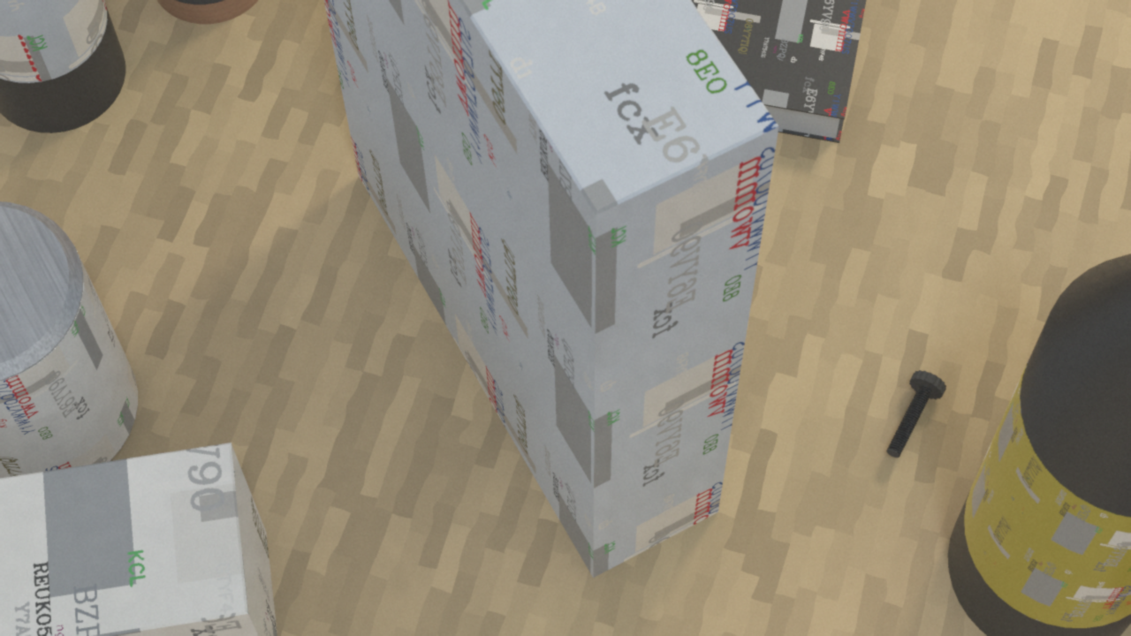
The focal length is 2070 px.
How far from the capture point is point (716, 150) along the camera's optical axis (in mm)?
551

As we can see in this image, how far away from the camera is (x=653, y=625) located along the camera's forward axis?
79.3 cm

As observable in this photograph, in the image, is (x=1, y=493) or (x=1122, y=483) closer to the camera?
(x=1122, y=483)

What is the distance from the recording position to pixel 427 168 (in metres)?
0.73

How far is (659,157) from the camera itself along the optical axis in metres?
0.55

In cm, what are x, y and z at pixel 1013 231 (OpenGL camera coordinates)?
(18.7, 3.6, -86.8)

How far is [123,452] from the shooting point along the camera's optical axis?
2.713 feet

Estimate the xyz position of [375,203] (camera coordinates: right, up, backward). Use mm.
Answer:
(-80, 48, -873)

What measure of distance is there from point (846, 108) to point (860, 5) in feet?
0.17

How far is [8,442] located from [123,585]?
9.6 cm

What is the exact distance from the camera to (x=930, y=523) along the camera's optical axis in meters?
0.81

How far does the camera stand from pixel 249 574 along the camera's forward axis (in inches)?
28.57

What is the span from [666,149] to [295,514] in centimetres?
31.9

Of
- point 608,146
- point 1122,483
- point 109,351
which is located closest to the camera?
point 608,146

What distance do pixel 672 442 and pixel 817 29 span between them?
0.25 metres

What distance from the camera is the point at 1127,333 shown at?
1.970ft

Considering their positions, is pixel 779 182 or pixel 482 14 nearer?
pixel 482 14
